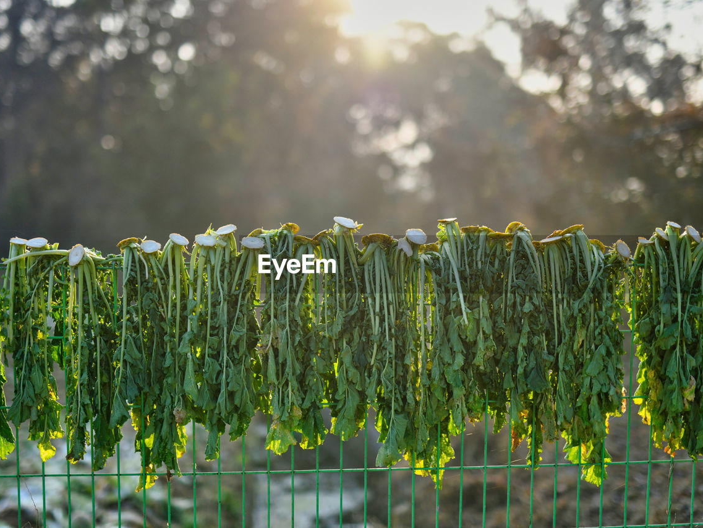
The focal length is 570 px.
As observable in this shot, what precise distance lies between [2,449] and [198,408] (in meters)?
1.03

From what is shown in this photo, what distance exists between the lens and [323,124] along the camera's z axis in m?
19.2

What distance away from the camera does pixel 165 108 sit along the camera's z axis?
54.7ft

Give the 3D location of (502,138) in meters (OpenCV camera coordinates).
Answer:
(5.03, -4.18, 18.82)

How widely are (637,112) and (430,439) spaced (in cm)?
733

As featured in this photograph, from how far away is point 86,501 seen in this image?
14.8ft

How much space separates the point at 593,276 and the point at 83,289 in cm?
233

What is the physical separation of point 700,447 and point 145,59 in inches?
696

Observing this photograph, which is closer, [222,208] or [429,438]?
[429,438]

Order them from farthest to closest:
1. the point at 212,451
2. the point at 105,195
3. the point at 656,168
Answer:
the point at 105,195
the point at 656,168
the point at 212,451

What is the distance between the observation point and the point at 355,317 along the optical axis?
2584 mm

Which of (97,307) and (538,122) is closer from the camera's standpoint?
(97,307)

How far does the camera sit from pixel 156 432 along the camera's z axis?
2.61 m

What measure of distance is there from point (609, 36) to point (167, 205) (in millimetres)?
12003

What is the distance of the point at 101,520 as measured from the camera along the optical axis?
4225 mm

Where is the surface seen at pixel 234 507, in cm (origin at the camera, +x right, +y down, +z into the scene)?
(-104, 216, 504)

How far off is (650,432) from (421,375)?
4.20 ft

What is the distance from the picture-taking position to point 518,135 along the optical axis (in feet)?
59.8

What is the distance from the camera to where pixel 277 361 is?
2.61 m

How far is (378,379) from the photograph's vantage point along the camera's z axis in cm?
258

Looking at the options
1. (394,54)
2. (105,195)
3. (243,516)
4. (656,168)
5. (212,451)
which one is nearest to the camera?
(212,451)

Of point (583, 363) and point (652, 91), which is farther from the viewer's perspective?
point (652, 91)

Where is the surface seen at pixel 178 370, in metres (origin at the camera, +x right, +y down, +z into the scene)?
(-0.78, 0.48, 2.57)
